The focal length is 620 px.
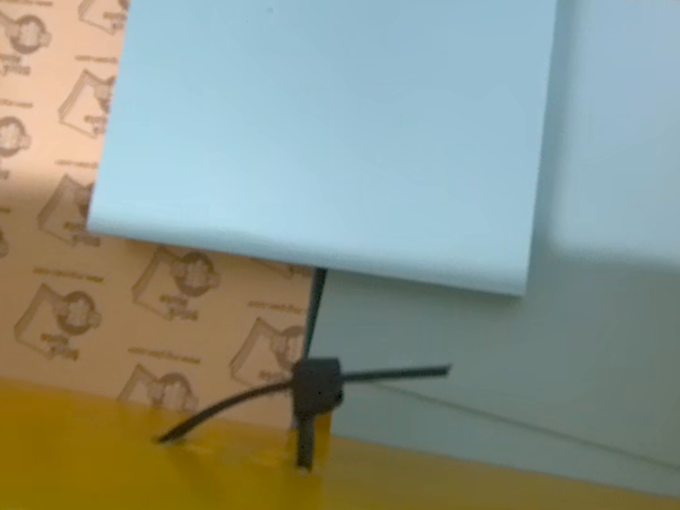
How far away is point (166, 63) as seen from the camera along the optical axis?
0.142 meters

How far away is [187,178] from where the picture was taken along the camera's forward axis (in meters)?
0.141

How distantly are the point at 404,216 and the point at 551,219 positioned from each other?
0.120 feet

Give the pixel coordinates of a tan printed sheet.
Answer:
[40,237]

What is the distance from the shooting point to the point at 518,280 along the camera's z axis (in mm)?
126

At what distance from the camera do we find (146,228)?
14.4 cm

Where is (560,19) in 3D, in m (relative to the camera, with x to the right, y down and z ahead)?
(0.052, -0.052, 0.138)

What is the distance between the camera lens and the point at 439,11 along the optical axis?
130 millimetres

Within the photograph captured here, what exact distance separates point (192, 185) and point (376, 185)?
0.040m

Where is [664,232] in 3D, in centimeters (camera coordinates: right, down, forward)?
(7.5, -0.5, 13.5)

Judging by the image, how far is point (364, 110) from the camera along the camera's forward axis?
133 mm

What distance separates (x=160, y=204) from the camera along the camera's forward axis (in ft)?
0.467

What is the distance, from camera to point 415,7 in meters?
0.131
